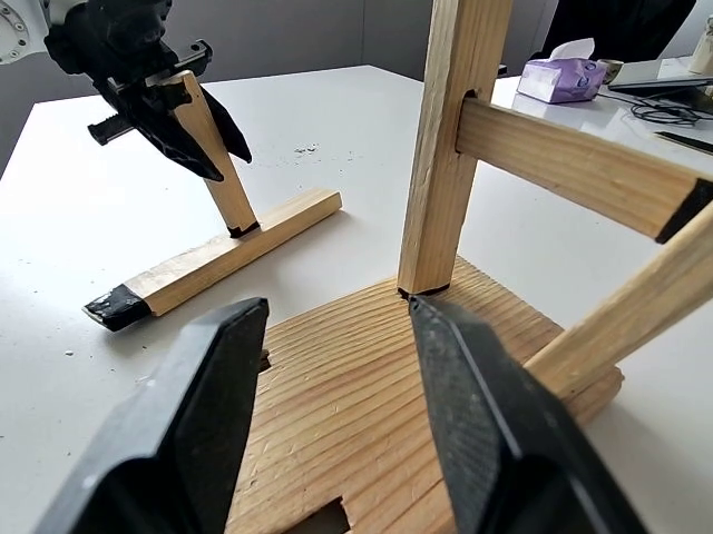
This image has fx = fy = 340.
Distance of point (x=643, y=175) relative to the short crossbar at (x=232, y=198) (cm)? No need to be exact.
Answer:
27
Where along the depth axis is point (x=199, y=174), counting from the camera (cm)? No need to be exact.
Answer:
26
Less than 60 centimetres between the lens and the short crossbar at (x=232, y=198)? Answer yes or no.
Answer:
Yes.
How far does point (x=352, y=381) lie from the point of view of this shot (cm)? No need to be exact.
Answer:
18
